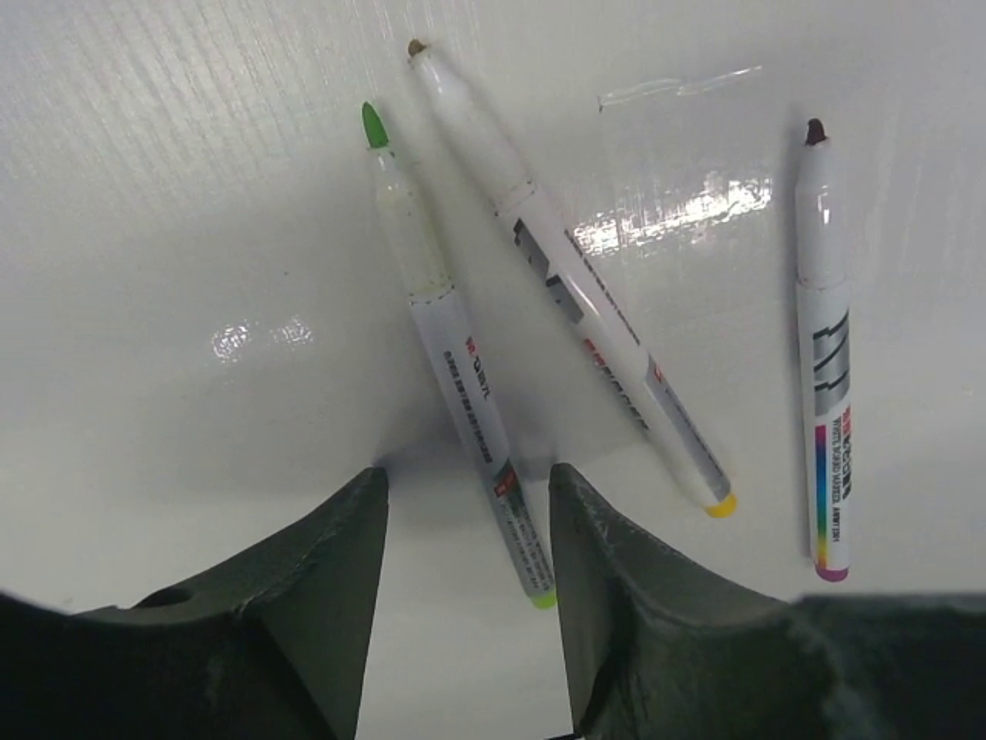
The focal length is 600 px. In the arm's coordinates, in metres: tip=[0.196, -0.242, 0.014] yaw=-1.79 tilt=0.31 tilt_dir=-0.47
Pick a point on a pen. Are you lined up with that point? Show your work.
Pen: at (549, 247)
Going straight down, the gripper lands at: (467, 470)
Error right in the image: about 0.016 m
Error up in the image: about 0.060 m
Image right, in the arm's axes = (cos(yaw), sin(yaw)) = (cos(-1.79), sin(-1.79)) = (-0.217, -0.976)
Image up, in the arm's axes = (-sin(yaw), cos(yaw)) = (0.976, -0.217)
Move = error right * image right + error up * image up = 0.016 * (-0.217, -0.976) + 0.060 * (0.976, -0.217) = (0.055, -0.029) m
Target = tip + move = (0.196, -0.242) + (0.055, -0.029) = (0.251, -0.271) m
Length of the move = sqrt(0.055^2 + (-0.029)^2) = 0.062 m
Lined up (within 0.02 m)? 0.062 >= 0.02, so no
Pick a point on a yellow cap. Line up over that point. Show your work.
Yellow cap: at (727, 507)
Going straight down, the gripper lands at: (467, 470)
Error right in the image: about 0.067 m
Error up in the image: about -0.011 m
Image right, in the arm's axes = (cos(yaw), sin(yaw)) = (cos(-1.79), sin(-1.79)) = (-0.217, -0.976)
Image up, in the arm's axes = (-sin(yaw), cos(yaw)) = (0.976, -0.217)
Move = error right * image right + error up * image up = 0.067 * (-0.217, -0.976) + (-0.011) * (0.976, -0.217) = (-0.025, -0.063) m
Target = tip + move = (0.196, -0.242) + (-0.025, -0.063) = (0.171, -0.305) m
Length of the move = sqrt((-0.025)^2 + (-0.063)^2) = 0.068 m
Lined up before moving (within 0.02 m)? 0.068 >= 0.02, so no
